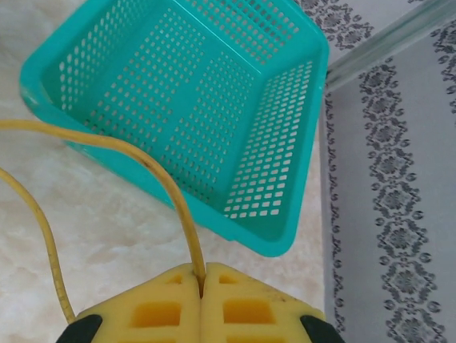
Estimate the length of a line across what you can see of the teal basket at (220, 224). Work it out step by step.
True span ≈ 26.0 cm
Edges: (86, 1), (311, 150)
Span in the image = sqrt((311 - 86)^2 + (150 - 1)^2) = 270 px
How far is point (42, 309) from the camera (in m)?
0.259
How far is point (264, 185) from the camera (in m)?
0.347
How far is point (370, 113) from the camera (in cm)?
56.9
